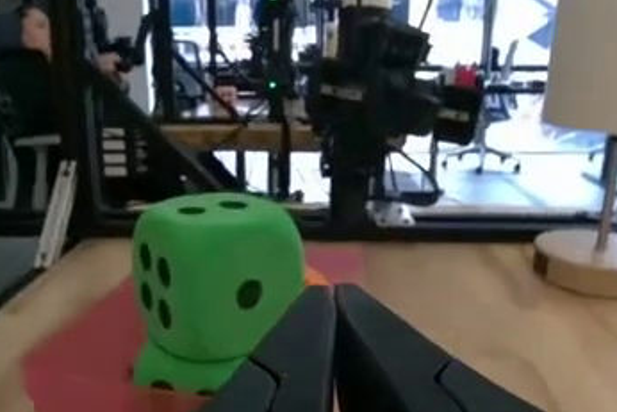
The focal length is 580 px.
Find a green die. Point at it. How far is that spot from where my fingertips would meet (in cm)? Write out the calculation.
Where the fingertips would meet: pixel (342, 319), depth ≈ 10.9 cm
Green die: pixel (216, 241), depth ≈ 30.2 cm
Ahead = object depth - fingertip depth = 30.2 - 10.9 = 19.3 cm
Right of the fingertips ≈ -4.7 cm
Down from the fingertips ≈ -0.7 cm
Distance = √(ahead² + right² + down²) = √(19.3² + (-4.7)² + (-0.7)²) = 19.9 cm
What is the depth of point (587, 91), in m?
0.568
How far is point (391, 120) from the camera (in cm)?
57.5
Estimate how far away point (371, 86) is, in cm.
58.0
